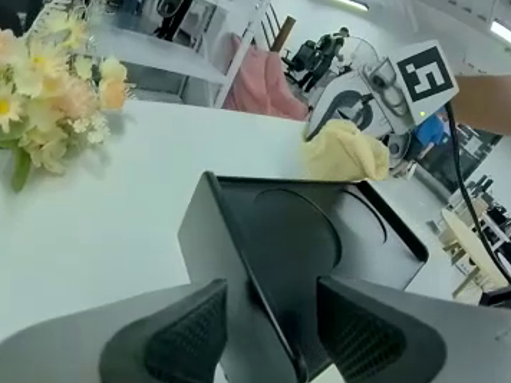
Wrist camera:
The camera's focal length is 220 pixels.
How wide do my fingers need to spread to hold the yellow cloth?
7.5 cm
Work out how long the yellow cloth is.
10.6 cm
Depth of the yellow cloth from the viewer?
25.8 cm
